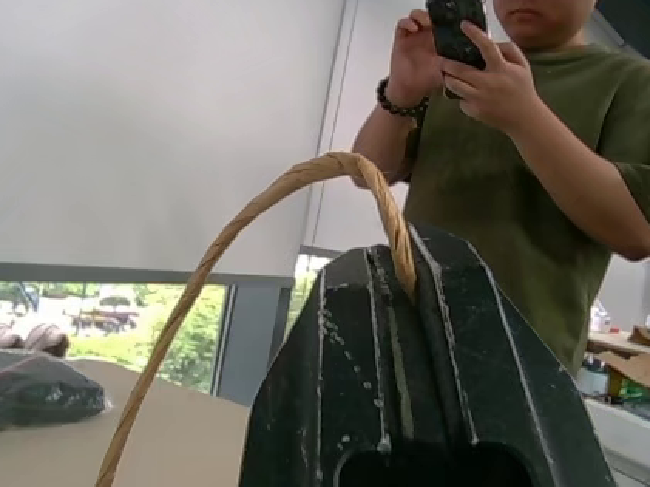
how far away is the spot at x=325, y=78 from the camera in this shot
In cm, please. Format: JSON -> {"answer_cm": 152.1}
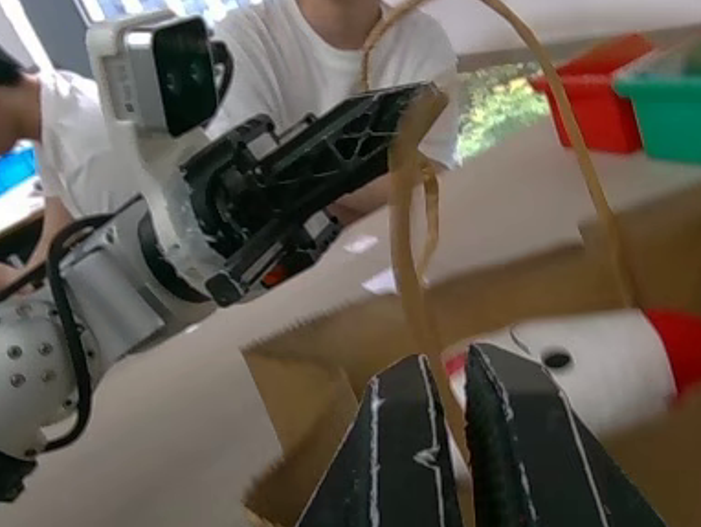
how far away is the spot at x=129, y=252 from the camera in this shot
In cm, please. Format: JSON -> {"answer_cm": 30.9}
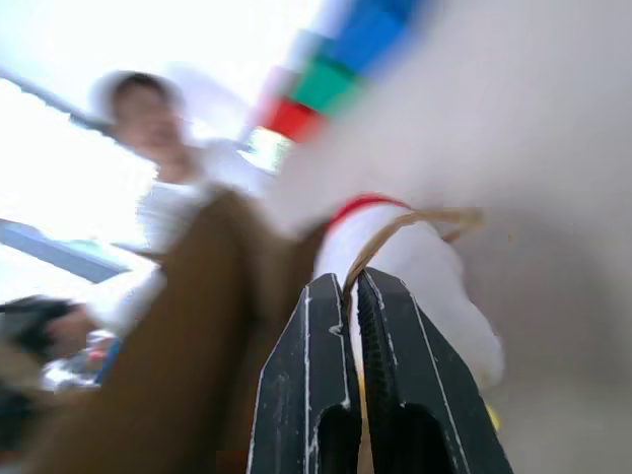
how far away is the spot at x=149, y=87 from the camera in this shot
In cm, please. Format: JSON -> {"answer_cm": 86.6}
